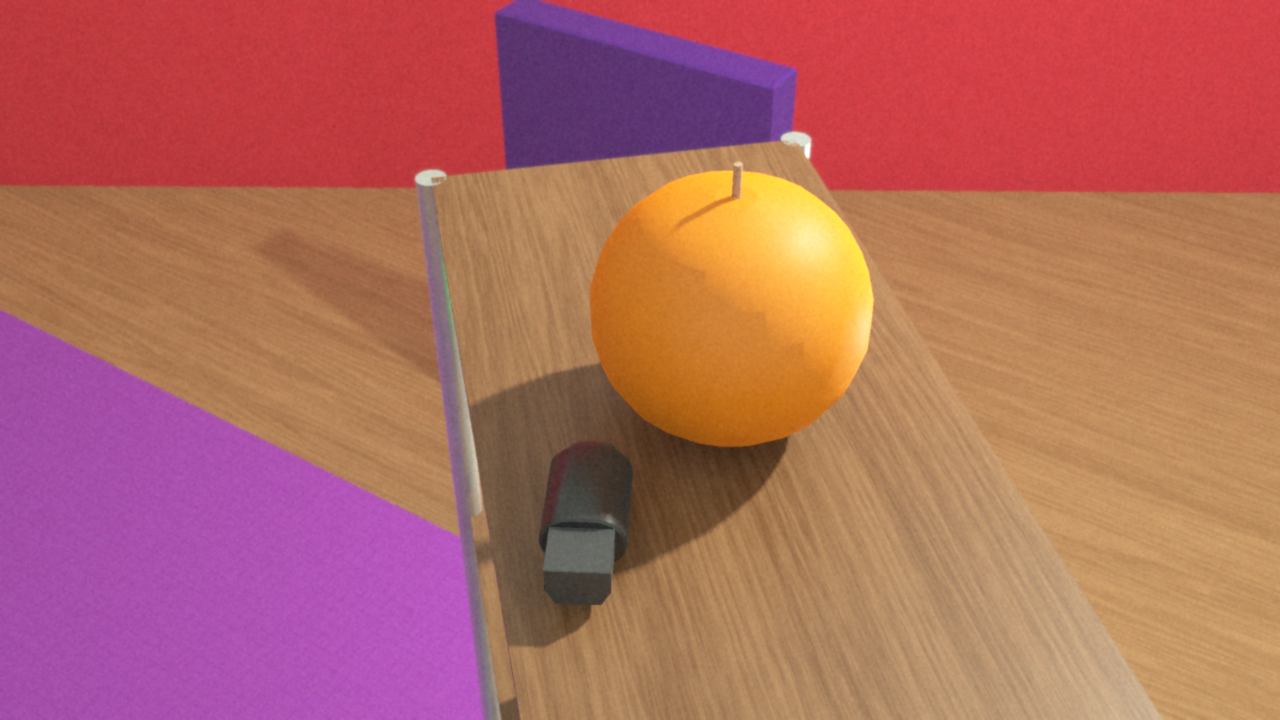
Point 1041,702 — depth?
The estimated depth of point 1041,702 from the camera is 30.8 cm.

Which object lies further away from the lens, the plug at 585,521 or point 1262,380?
Between point 1262,380 and the plug at 585,521, the one that lies farther from the camera is point 1262,380.

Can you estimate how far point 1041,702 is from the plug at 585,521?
In the real scene, the plug at 585,521 and point 1041,702 are separated by 12.1 cm, point to point.

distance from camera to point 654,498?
Looking through the camera, point 654,498 is about 36.2 cm away.

